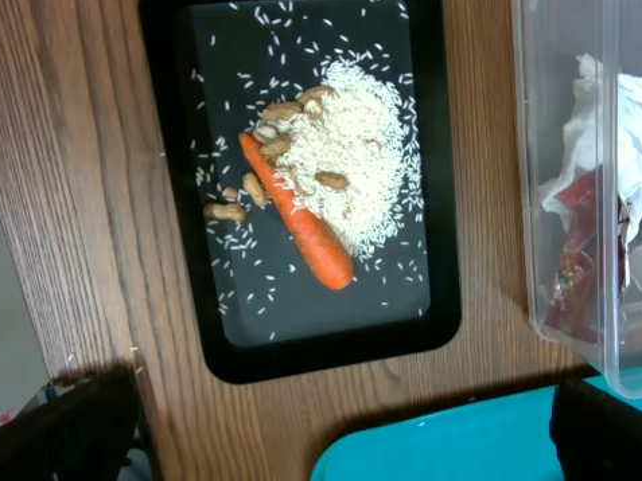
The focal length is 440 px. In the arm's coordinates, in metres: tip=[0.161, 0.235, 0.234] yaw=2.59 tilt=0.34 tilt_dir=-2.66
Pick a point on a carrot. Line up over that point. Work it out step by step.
Carrot: at (325, 254)
Spot straight below the gripper: (286, 234)
Offset right in the image ≈ 0.025 m
Offset up in the image ≈ -0.013 m
Image right, in the arm's axes = (cos(yaw), sin(yaw)) = (cos(2.59), sin(2.59)) = (-0.852, 0.524)
Image up, in the arm's axes = (-sin(yaw), cos(yaw)) = (-0.524, -0.852)
Move = offset right · image right + offset up · image up = 0.025 · (-0.852, 0.524) + (-0.013) · (-0.524, -0.852) = (-0.014, 0.024) m
Goal = tip + move = (0.161, 0.235) + (-0.014, 0.024) = (0.147, 0.259) m
Distance to move = √((-0.014)² + 0.024²) = 0.028 m
Lined up to begin with (within 0.02 m)? 0.028 ≥ 0.02, so no
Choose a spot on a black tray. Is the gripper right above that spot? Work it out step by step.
Black tray: at (322, 328)
Spot straight below the gripper: (286, 234)
Offset right in the image ≈ 0.027 m
Offset up in the image ≈ -0.077 m
Image right, in the arm's axes = (cos(yaw), sin(yaw)) = (cos(2.59), sin(2.59)) = (-0.852, 0.524)
Image up, in the arm's axes = (-sin(yaw), cos(yaw)) = (-0.524, -0.852)
Move = offset right · image right + offset up · image up = 0.027 · (-0.852, 0.524) + (-0.077) · (-0.524, -0.852) = (0.017, 0.080) m
Goal = tip + move = (0.161, 0.235) + (0.017, 0.080) = (0.178, 0.315) m
Distance to move = √(0.017² + 0.080²) = 0.082 m
Lined up (within 0.02 m)? 0.082 ≥ 0.02, so no
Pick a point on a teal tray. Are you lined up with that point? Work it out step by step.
Teal tray: at (481, 441)
Spot straight below the gripper: (286, 234)
Offset right in the image ≈ 0.171 m
Offset up in the image ≈ -0.193 m
Image right, in the arm's axes = (cos(yaw), sin(yaw)) = (cos(2.59), sin(2.59)) = (-0.852, 0.524)
Image up, in the arm's axes = (-sin(yaw), cos(yaw)) = (-0.524, -0.852)
Move = offset right · image right + offset up · image up = 0.171 · (-0.852, 0.524) + (-0.193) · (-0.524, -0.852) = (-0.045, 0.254) m
Goal = tip + move = (0.161, 0.235) + (-0.045, 0.254) = (0.116, 0.489) m
Distance to move = √((-0.045)² + 0.254²) = 0.258 m
Lined up (within 0.02 m)? 0.258 ≥ 0.02, so no
